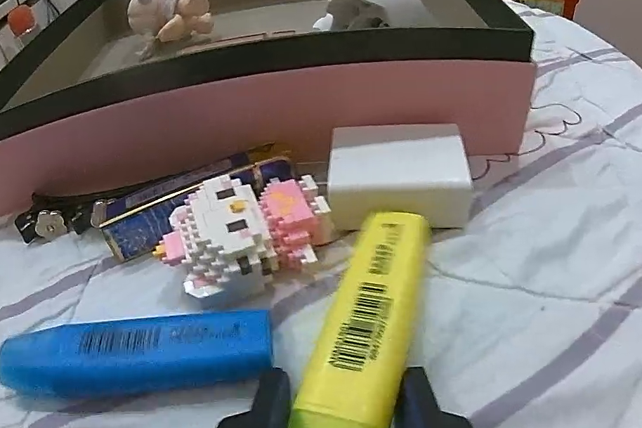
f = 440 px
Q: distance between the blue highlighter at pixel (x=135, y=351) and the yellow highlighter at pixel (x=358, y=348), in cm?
about 6.7 centimetres

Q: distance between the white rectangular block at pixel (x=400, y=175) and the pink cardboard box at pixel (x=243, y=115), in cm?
about 6.6 centimetres

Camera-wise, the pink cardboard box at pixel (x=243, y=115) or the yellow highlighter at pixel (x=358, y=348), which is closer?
the yellow highlighter

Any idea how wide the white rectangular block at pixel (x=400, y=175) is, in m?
about 0.050 metres

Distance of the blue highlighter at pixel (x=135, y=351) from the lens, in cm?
about 11.9 centimetres

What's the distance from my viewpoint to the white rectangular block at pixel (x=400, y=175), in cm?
about 14.5 centimetres

